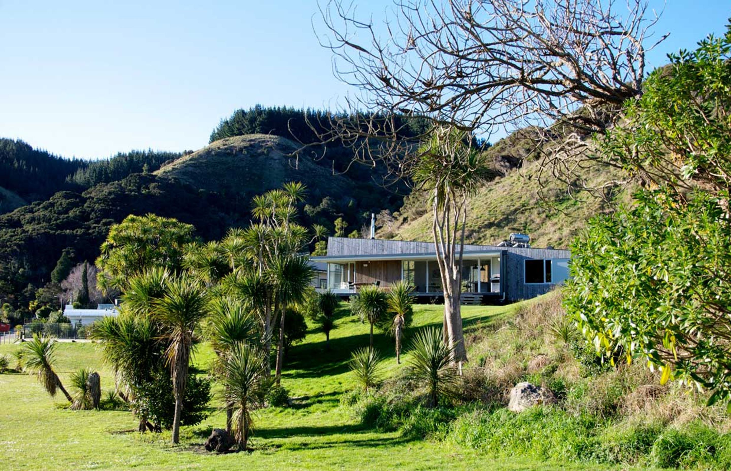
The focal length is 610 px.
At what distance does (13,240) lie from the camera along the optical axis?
226 feet

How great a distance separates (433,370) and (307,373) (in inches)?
442

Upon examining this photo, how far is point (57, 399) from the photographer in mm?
23547

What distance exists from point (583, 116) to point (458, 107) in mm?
2174

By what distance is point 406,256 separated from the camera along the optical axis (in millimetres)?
37031

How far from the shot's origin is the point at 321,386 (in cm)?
2109

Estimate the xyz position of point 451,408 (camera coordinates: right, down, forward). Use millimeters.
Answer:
(1893, 3806, 13406)

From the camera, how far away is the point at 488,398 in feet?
43.7

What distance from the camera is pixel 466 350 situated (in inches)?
699

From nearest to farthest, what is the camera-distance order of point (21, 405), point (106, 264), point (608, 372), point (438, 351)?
point (608, 372) → point (438, 351) → point (21, 405) → point (106, 264)

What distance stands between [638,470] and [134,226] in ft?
110

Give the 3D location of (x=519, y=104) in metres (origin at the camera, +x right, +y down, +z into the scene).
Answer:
(1.78, -1.52, 7.05)

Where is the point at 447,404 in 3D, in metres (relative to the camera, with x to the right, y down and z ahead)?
(1.85, 3.79, 13.65)

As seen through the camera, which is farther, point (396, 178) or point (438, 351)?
point (438, 351)

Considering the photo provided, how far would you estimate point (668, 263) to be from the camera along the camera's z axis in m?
4.57

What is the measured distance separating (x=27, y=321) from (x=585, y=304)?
6350cm

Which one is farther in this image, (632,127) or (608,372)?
(608,372)

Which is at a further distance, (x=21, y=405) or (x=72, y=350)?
(x=72, y=350)

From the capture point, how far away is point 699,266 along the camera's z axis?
4457mm

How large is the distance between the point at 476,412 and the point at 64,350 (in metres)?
33.4

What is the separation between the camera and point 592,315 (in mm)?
5414

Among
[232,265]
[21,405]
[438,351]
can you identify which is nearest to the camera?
[438,351]

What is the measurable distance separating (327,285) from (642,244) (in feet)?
124
